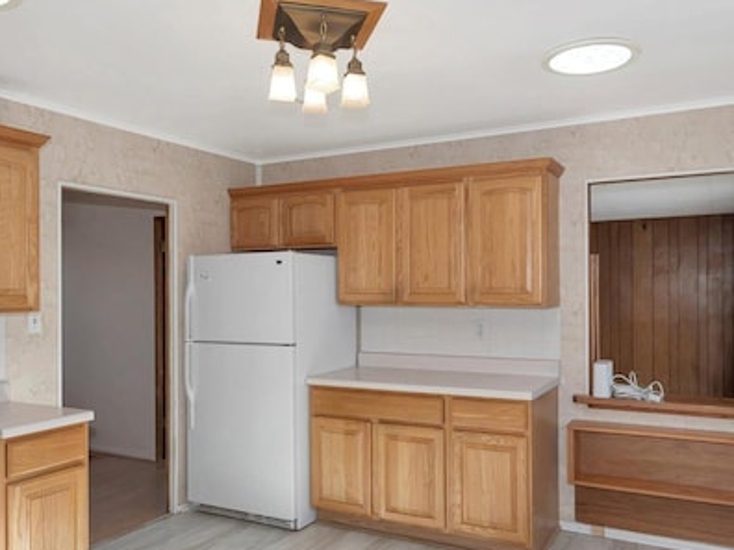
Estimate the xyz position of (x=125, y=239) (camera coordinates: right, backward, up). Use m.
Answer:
(-2.13, -5.63, 0.31)

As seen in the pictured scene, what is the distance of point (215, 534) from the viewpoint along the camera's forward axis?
3788mm

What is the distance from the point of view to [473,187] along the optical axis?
362 cm

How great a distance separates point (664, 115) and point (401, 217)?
1636mm

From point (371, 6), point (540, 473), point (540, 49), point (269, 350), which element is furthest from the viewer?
point (269, 350)

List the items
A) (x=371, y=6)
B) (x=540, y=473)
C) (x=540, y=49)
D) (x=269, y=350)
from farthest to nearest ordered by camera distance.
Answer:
(x=269, y=350), (x=540, y=473), (x=540, y=49), (x=371, y=6)

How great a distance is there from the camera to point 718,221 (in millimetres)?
3434

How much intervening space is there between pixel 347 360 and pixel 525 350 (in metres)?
1.25

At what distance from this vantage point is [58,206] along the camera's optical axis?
3.55m

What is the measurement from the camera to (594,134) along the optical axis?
363 centimetres

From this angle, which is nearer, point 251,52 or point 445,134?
point 251,52

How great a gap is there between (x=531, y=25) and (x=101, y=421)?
506 cm

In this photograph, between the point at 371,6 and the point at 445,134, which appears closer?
the point at 371,6

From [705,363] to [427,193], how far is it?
1.91 m

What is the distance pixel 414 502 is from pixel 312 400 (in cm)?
89

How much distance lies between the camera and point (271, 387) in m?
3.87

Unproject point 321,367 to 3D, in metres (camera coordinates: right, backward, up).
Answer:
(-0.29, -4.04, -0.61)

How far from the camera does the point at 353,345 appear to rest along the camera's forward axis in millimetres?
4383

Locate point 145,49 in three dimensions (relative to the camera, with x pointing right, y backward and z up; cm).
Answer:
(-93, -270, 95)

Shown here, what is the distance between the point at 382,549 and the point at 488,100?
2589 millimetres

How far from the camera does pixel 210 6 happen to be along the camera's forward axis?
2.29 meters

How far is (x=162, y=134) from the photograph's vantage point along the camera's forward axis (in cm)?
410
